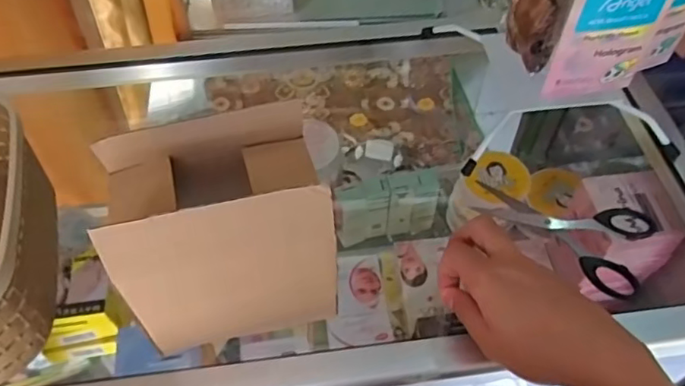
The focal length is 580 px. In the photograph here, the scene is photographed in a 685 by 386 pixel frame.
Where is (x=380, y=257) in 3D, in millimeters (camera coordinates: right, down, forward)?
(45, 77, 693)

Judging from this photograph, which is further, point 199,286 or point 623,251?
point 623,251

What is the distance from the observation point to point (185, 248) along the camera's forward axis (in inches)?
12.90

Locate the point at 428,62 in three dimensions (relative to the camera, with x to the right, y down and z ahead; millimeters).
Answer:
(297, -449, 2001)

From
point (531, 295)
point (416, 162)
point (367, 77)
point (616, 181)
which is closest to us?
point (531, 295)

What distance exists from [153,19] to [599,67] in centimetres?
145.3

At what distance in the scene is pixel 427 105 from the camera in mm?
1963

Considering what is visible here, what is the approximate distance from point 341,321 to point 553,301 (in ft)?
1.081

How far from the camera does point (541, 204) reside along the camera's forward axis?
2.353ft

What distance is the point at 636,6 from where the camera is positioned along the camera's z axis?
0.407 m

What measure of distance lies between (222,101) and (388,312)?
1484 millimetres

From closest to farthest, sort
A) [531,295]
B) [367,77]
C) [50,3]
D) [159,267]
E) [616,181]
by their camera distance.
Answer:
[159,267]
[531,295]
[616,181]
[50,3]
[367,77]

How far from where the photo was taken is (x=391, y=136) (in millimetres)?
1901

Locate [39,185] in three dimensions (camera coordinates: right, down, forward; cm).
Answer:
(-25.6, -0.6, 49.1)

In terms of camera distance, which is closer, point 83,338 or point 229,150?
point 229,150

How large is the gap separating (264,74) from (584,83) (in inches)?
62.36

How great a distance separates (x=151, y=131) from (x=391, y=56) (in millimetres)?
1697

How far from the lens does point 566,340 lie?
354 millimetres

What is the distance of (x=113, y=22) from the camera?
1.417 m

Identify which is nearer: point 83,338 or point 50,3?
point 83,338

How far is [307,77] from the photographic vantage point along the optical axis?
1977 millimetres

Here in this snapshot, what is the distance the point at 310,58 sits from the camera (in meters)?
1.962

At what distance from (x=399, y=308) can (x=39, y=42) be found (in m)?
0.765
